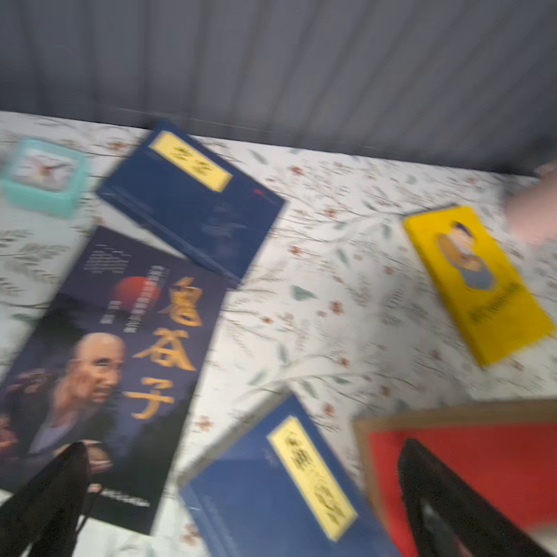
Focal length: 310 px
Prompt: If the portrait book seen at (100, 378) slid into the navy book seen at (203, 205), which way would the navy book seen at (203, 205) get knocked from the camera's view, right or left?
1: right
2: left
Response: 1

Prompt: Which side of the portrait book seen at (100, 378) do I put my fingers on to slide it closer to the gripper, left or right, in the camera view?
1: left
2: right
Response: 1

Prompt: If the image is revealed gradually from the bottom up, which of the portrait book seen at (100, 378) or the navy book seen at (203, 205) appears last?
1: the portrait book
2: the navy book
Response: 2

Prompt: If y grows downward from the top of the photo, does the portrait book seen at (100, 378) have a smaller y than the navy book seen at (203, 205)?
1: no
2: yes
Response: 1

